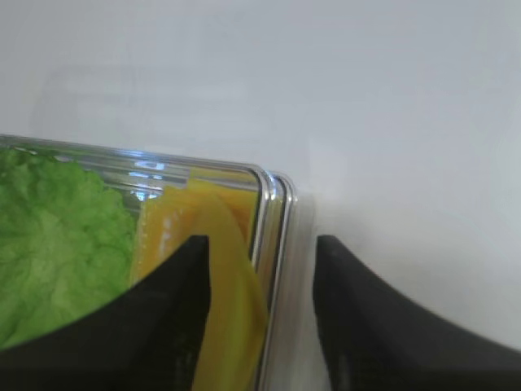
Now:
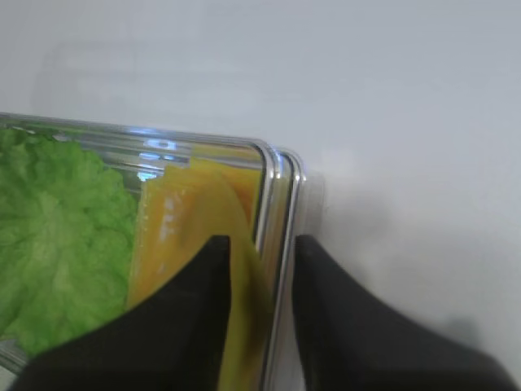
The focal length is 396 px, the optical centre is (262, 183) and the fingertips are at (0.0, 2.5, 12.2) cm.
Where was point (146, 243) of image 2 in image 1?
[145, 260]
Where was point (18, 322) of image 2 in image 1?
[15, 337]
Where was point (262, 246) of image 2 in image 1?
[257, 263]
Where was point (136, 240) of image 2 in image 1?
[134, 257]
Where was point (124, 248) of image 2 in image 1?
[122, 265]
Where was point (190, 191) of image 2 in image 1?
[187, 210]
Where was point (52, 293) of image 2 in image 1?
[50, 308]
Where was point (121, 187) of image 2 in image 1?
[121, 206]
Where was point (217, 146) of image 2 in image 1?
[214, 169]
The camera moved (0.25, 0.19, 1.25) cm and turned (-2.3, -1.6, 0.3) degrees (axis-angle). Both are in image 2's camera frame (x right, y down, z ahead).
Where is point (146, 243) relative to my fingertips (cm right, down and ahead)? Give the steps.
In image 1: (145, 260)
Lens distortion: small
Corrected for the turn = (145, 260) rotated by (2.3, 1.6, -0.3) degrees = (158, 244)
Parallax in x = 158 - 146 = 12 px
Pixels from centre = 158 - 262 = -104 px
Depth = (focal length * move right - pixels from centre * move ahead) / parallax = (396 * 0.25 - (-104) * 1.25) / 12 = (99 - (-130)) / 12 = 229 / 12 = 19.1 cm
Right of the camera = (x - centre x) * depth / focal length = (146 - 262) * 19.1 / 396 = -5.6 cm
Down from the camera = (y - centre y) * depth / focal length = (243 - 183) * 19.1 / 396 = 2.9 cm
Offset = (right, down, depth) - fingertips = (-5.6, 2.9, 19.1) - (0.0, 2.5, 12.2) = (-5.6, 0.4, 6.9) cm
Would closing now pinch that exact spot? no
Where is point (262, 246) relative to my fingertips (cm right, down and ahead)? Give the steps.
In image 1: (257, 263)
Lens distortion: small
Corrected for the turn = (257, 263) rotated by (2.3, 1.6, -0.3) degrees = (268, 247)
Parallax in x = 268 - 262 = 6 px, too small to triangulate
Estimated depth: about 13.3 cm
Right of the camera = (x - centre x) * depth / focal length = (262 - 262) * 13.3 / 396 = 0.0 cm
Down from the camera = (y - centre y) * depth / focal length = (246 - 183) * 13.3 / 396 = 2.1 cm
Offset = (right, down, depth) - fingertips = (0.0, 2.1, 13.3) - (0.0, 2.5, 12.2) = (0.0, -0.4, 1.1) cm
Would closing now pinch that exact spot? maybe
